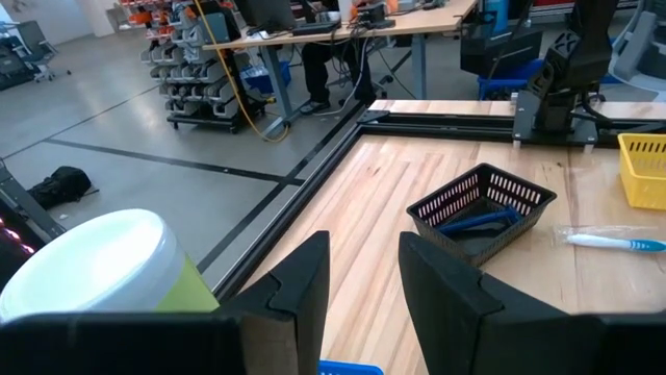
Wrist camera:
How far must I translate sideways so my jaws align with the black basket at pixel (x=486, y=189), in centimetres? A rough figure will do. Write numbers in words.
Right twenty-one centimetres
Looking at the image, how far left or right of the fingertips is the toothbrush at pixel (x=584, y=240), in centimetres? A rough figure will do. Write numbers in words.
Right thirty centimetres
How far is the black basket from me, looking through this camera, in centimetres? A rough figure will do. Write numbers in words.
Fifty centimetres
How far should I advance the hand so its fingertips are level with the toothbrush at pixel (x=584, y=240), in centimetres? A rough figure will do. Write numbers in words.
Twenty-seven centimetres
